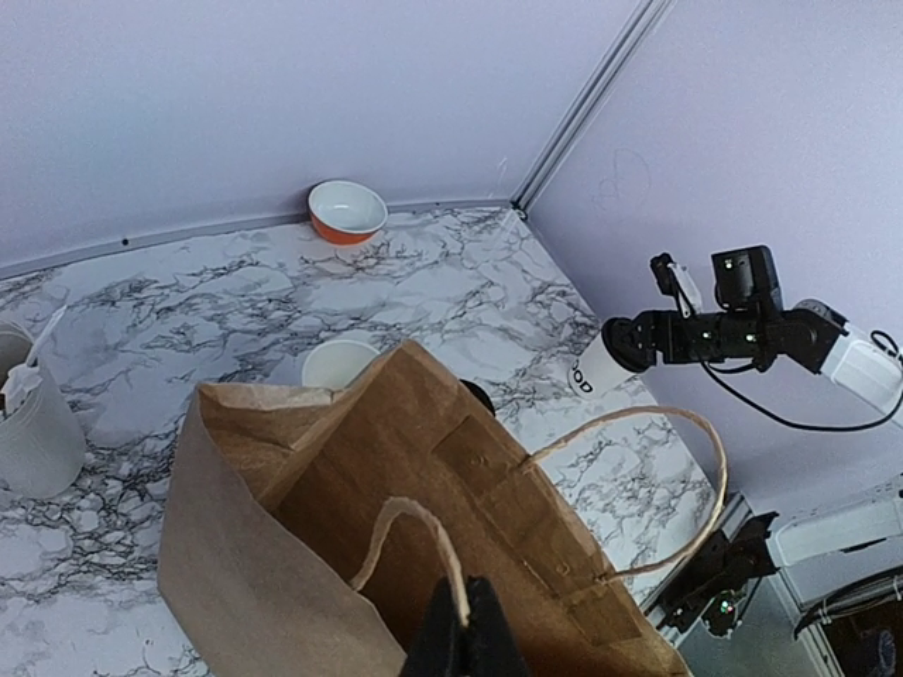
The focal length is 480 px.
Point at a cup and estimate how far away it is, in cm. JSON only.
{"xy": [594, 373], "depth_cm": 65.6}
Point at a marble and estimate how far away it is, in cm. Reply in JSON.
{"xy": [164, 318], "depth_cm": 49.7}
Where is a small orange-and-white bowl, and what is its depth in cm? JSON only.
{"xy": [349, 212], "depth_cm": 69.3}
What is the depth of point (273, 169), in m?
0.606
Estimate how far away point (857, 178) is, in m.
0.483
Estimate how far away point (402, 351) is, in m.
0.247
